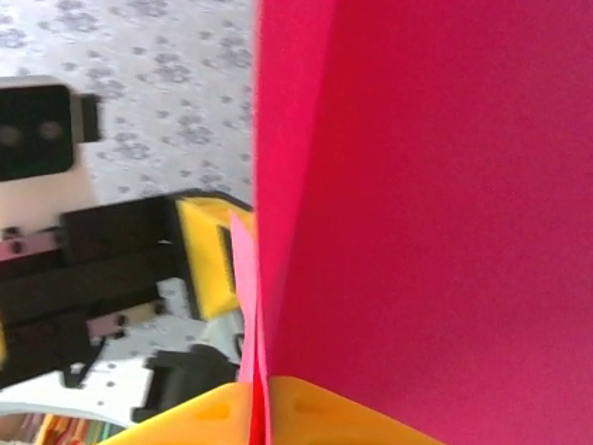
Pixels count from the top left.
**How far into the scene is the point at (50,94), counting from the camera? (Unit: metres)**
About 0.235 meters.

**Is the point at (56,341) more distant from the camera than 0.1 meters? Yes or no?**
Yes.

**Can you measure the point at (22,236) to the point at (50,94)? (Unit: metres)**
About 0.066 meters.

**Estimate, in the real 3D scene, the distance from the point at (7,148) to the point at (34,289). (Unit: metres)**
About 0.063 meters.

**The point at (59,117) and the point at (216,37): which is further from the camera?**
The point at (216,37).

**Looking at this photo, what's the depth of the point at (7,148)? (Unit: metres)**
About 0.230 meters.

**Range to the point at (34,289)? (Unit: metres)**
About 0.239 meters.

